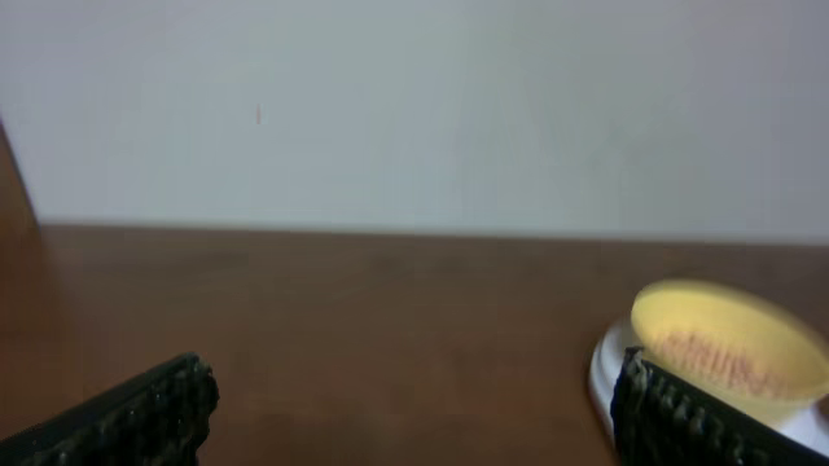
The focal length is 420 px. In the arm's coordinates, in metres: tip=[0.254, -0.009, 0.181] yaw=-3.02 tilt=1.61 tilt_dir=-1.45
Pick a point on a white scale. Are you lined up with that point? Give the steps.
White scale: at (805, 427)
Going straight down, the gripper lands: below the image
Gap right in the image ≈ 0.282 m
Gap up in the image ≈ 0.143 m
Image right, in the arm's axes = (cos(yaw), sin(yaw)) = (cos(-3.02), sin(-3.02)) = (-0.993, -0.121)
Image up, in the arm's axes = (-sin(yaw), cos(yaw)) = (0.121, -0.993)
Move = gap right × image right + gap up × image up = 0.282 × (-0.993, -0.121) + 0.143 × (0.121, -0.993) = (-0.263, -0.176) m
Goal = tip + move = (0.254, -0.009) + (-0.263, -0.176) = (-0.009, -0.185) m
Distance to move = √((-0.263)² + (-0.176)²) = 0.316 m
Lined up (within 0.02 m)? 0.316 ≥ 0.02, so no
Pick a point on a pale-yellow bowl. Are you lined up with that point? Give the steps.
Pale-yellow bowl: at (683, 306)
Going straight down, the gripper lands: below the image
Gap right in the image ≈ 0.228 m
Gap up in the image ≈ 0.222 m
Image right, in the arm's axes = (cos(yaw), sin(yaw)) = (cos(-3.02), sin(-3.02)) = (-0.993, -0.121)
Image up, in the arm's axes = (-sin(yaw), cos(yaw)) = (0.121, -0.993)
Move = gap right × image right + gap up × image up = 0.228 × (-0.993, -0.121) + 0.222 × (0.121, -0.993) = (-0.200, -0.248) m
Goal = tip + move = (0.254, -0.009) + (-0.200, -0.248) = (0.054, -0.257) m
Distance to move = √((-0.200)² + (-0.248)²) = 0.319 m
Lined up (within 0.02 m)? 0.319 ≥ 0.02, so no
